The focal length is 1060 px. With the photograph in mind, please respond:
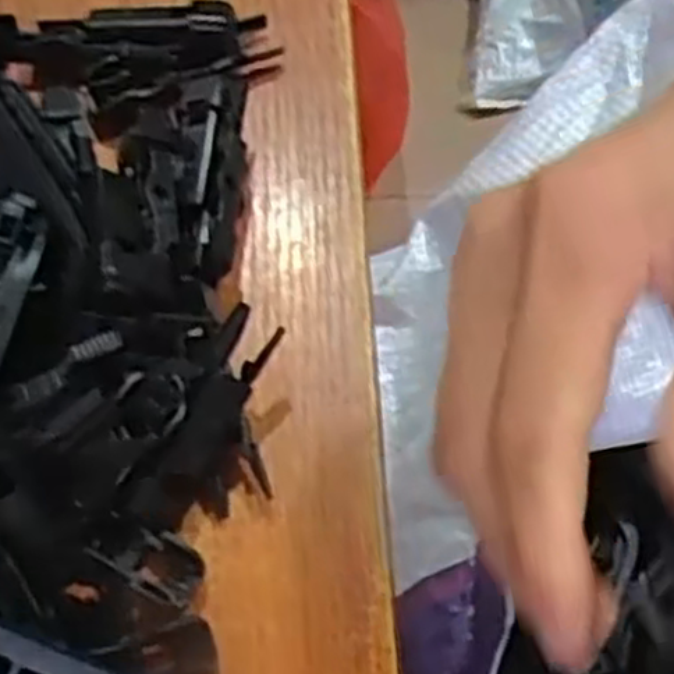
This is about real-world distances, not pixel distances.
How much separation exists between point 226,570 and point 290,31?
15.7cm

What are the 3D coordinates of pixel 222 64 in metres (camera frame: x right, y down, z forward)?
(-0.032, -0.075, 0.302)

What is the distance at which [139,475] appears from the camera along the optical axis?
0.241m

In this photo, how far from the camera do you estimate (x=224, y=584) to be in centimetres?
24.6

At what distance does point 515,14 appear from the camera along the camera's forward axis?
3.372 feet

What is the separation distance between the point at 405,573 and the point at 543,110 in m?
0.160

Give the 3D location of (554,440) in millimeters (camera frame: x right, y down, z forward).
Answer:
(37, 18, 180)

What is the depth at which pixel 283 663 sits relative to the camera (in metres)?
0.239

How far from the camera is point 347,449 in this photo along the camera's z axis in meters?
0.261

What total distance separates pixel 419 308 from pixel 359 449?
0.114 meters

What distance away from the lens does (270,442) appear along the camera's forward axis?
0.854ft

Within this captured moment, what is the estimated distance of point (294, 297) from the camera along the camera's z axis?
0.911 ft

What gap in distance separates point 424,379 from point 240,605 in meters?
0.140

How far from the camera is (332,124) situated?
0.304 meters

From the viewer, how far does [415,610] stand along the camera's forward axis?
33.6 centimetres

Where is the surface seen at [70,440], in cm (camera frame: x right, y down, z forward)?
(-5.9, 2.3, 23.5)

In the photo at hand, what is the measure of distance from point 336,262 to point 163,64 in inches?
2.92
